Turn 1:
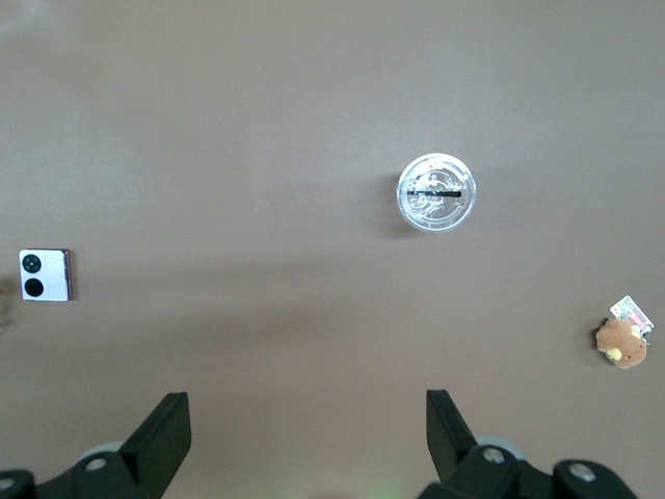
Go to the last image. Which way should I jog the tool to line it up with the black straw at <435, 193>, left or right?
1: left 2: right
2
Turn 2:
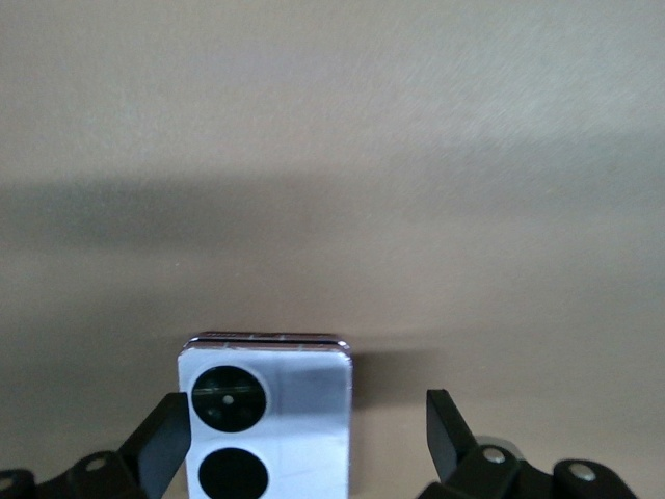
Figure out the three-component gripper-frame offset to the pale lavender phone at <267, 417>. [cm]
1.8 cm to the left, 1.3 cm down, 0.9 cm forward
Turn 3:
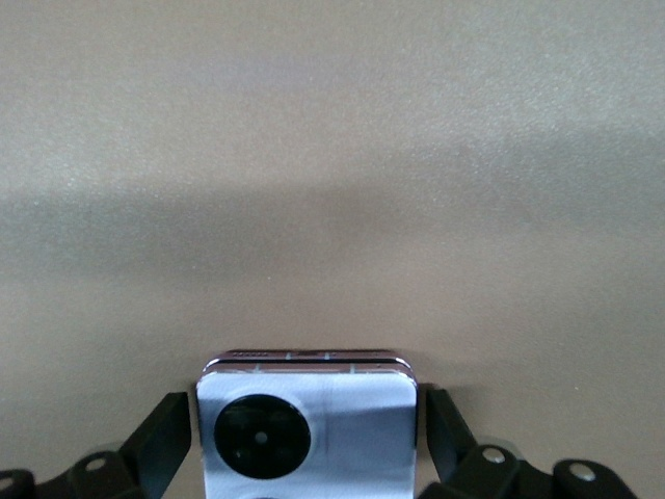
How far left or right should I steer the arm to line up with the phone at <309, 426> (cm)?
0.2 cm to the right
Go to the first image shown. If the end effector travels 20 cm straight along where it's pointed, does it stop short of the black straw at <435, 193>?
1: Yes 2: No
1
